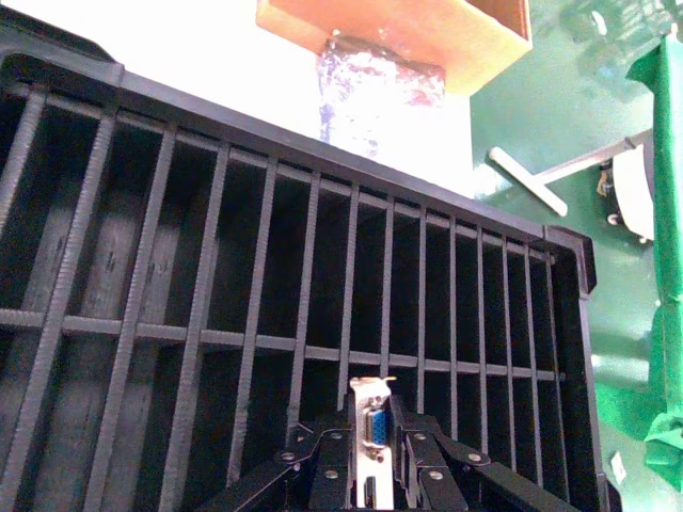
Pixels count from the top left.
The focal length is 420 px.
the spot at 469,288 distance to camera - 0.44m
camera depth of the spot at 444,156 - 0.63m
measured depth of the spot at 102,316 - 0.34m
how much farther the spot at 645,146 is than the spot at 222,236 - 1.63m
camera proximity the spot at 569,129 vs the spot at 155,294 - The spot at 155,294
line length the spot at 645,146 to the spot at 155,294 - 2.41m
